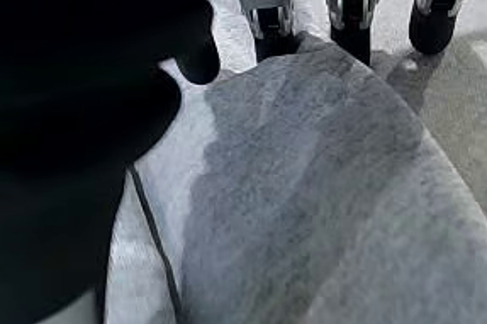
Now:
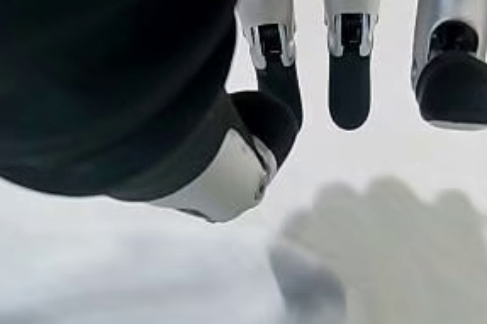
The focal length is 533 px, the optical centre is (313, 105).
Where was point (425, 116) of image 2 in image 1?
moved
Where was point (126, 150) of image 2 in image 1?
on the gripper
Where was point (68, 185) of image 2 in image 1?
on the gripper
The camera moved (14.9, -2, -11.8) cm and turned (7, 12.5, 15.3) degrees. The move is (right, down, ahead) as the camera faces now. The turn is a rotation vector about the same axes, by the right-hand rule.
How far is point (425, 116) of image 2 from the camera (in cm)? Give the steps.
Same point in image 1: it moved, so can't triangulate
Depth by eye ≈ 11.5 cm
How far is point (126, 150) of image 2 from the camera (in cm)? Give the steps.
Same point in image 1: it moves with the camera, so can't triangulate
Depth by eye ≈ 6.7 cm
